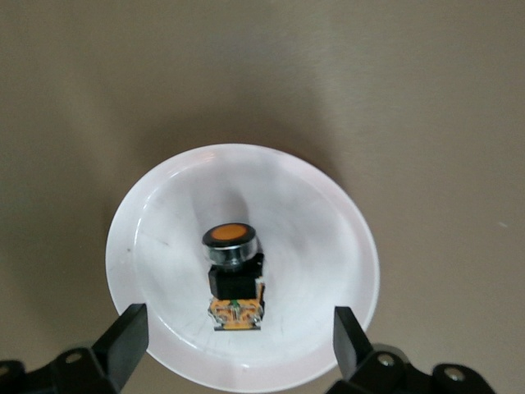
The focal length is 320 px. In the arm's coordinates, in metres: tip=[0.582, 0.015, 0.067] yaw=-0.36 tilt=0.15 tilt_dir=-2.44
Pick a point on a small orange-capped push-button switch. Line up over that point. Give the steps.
Small orange-capped push-button switch: at (232, 277)
Going straight down, the gripper lands at: (250, 282)
Gap right in the image ≈ -0.011 m
Gap up in the image ≈ 0.004 m
Image right, in the arm's axes = (cos(yaw), sin(yaw)) = (cos(-0.36), sin(-0.36)) = (0.936, -0.352)
Image up, in the arm's axes = (-sin(yaw), cos(yaw)) = (0.352, 0.936)
Move = gap right × image right + gap up × image up = -0.011 × (0.936, -0.352) + 0.004 × (0.352, 0.936) = (-0.009, 0.008) m
Target = tip + move = (0.582, 0.015) + (-0.009, 0.008) = (0.573, 0.023) m
Distance to move = √((-0.009)² + 0.008²) = 0.012 m
Lined up to begin with (within 0.02 m)? 0.012 < 0.02, so yes
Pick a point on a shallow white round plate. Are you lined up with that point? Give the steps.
Shallow white round plate: at (156, 213)
Going straight down, the gripper lands at: (250, 282)
Gap right in the image ≈ -0.068 m
Gap up in the image ≈ 0.035 m
Image right, in the arm's axes = (cos(yaw), sin(yaw)) = (cos(-0.36), sin(-0.36)) = (0.936, -0.352)
Image up, in the arm's axes = (-sin(yaw), cos(yaw)) = (0.352, 0.936)
Move = gap right × image right + gap up × image up = -0.068 × (0.936, -0.352) + 0.035 × (0.352, 0.936) = (-0.051, 0.057) m
Target = tip + move = (0.582, 0.015) + (-0.051, 0.057) = (0.531, 0.072) m
Distance to move = √((-0.051)² + 0.057²) = 0.076 m
Lined up (within 0.02 m)? 0.076 ≥ 0.02, so no
